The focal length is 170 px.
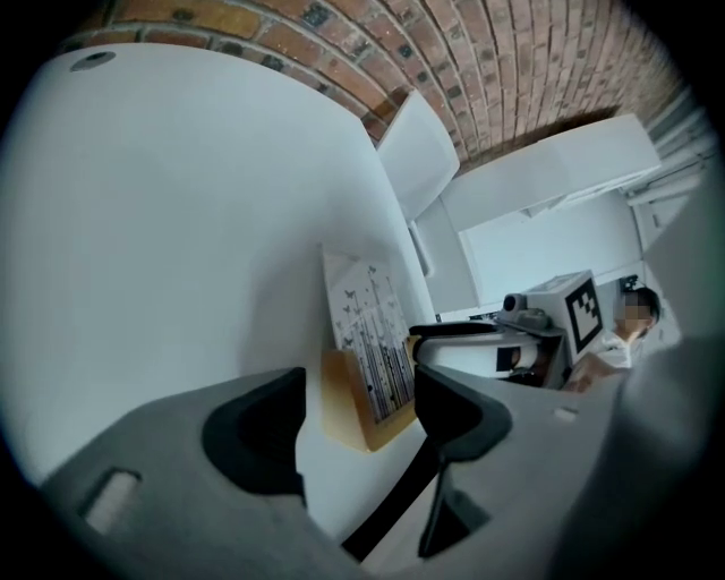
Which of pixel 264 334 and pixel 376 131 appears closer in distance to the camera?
pixel 264 334

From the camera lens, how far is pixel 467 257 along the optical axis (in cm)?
70.1

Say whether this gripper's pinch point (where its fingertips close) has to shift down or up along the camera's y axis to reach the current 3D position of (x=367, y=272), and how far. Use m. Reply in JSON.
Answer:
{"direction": "up", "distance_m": 0.068}

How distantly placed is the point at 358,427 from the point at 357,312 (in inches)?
3.01

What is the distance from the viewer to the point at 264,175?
4.42 inches

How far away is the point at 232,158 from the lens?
0.09 meters

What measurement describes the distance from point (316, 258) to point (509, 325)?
0.21 meters

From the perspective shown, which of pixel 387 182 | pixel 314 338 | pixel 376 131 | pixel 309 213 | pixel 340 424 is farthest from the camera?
pixel 376 131

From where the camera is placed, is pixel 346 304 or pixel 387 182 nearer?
pixel 346 304

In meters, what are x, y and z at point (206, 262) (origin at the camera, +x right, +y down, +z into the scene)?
(-0.086, -0.014, 0.076)

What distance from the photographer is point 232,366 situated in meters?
0.07

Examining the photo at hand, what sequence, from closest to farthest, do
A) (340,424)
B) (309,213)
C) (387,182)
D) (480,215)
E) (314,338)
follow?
(340,424) → (314,338) → (309,213) → (387,182) → (480,215)

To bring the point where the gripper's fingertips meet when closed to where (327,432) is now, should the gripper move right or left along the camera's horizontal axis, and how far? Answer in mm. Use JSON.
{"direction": "left", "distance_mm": 30}

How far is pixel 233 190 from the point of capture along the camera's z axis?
93mm

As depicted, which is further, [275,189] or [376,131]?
[376,131]

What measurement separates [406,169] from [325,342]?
55.5 centimetres

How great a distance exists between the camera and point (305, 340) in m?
0.11

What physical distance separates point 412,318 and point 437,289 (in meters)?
0.67

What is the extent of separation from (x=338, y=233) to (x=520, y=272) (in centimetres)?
166.6

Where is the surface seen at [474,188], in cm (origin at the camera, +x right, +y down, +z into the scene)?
(48.7, -42.7, 59.9)

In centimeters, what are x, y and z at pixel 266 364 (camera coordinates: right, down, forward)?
(-5.5, 4.5, 8.8)

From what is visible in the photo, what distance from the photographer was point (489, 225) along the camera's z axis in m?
1.17

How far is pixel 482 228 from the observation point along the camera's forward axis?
1.21 meters

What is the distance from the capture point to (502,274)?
1221 mm

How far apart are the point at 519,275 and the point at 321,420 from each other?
67.56 inches

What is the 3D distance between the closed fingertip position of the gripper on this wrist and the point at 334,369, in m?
0.03

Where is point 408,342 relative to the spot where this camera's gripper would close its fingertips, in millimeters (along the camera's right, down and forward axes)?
(36, -2, 41)
